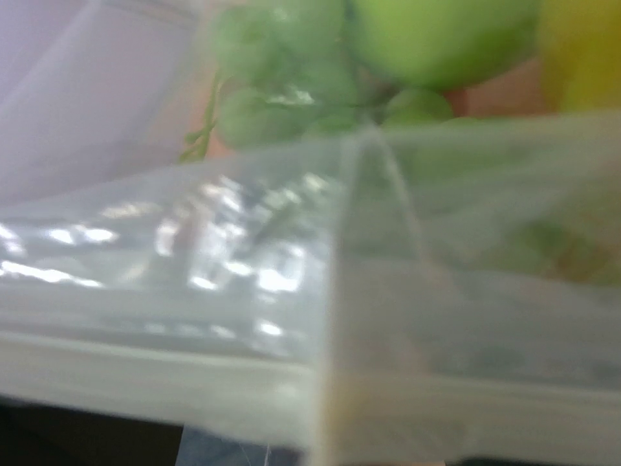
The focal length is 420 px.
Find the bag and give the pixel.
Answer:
[196,252]

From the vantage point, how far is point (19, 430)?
5.9cm

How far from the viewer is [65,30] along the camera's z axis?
0.52 metres

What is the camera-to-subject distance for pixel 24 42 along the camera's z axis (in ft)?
1.67

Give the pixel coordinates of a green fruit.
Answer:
(433, 29)

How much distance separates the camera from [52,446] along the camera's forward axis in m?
0.07
